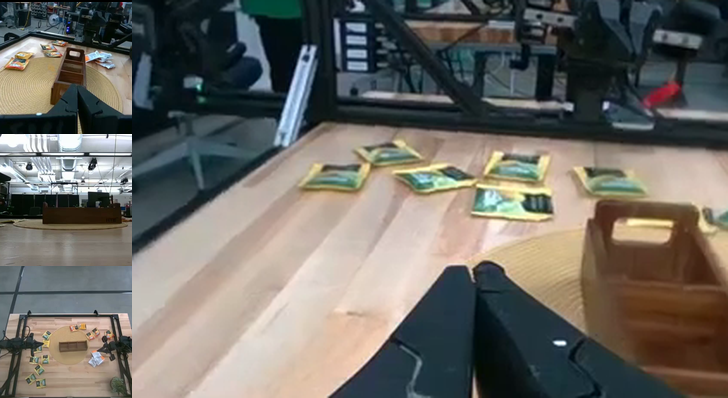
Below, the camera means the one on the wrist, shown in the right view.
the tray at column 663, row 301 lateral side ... right
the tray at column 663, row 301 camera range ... 33.0 centimetres
